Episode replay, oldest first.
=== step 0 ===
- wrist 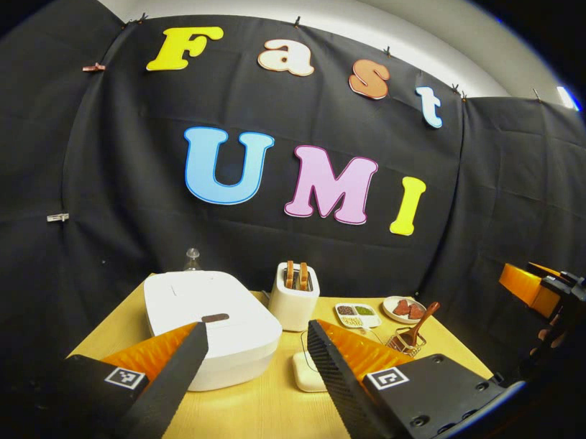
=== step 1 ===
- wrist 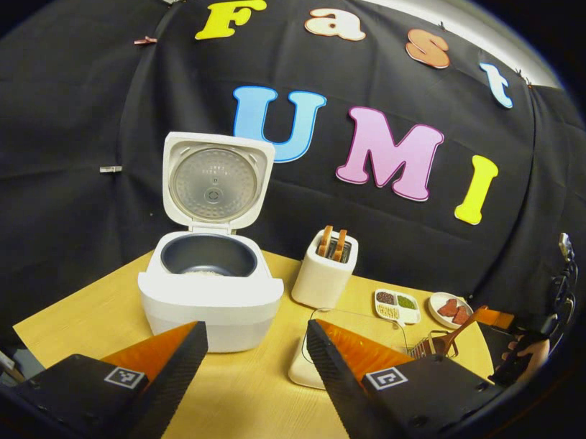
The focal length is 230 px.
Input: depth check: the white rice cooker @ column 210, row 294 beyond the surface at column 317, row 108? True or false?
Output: False.
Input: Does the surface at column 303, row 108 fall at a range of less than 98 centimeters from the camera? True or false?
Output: True.
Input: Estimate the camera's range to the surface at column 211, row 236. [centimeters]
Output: 50.8 centimeters.
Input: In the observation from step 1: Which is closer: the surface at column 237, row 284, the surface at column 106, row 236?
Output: The surface at column 237, row 284.
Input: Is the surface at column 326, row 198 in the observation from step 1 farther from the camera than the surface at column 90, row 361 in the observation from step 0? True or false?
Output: True.
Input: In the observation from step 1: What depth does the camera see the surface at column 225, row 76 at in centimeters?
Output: 66.7 centimeters.
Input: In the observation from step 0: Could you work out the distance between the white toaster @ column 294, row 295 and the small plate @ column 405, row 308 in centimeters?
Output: 50.9 centimeters.
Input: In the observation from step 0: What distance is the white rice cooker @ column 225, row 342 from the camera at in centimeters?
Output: 29.5 centimeters.
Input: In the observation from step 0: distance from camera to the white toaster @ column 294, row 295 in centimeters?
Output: 57.8 centimeters.
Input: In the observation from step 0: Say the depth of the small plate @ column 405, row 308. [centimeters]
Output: 76.7 centimeters.
